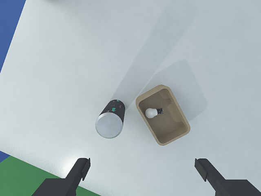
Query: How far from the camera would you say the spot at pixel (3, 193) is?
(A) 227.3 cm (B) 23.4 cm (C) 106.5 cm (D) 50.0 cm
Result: D
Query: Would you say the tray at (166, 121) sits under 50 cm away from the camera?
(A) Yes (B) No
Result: A
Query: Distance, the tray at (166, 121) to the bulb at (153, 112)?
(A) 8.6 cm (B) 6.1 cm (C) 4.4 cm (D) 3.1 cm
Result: B
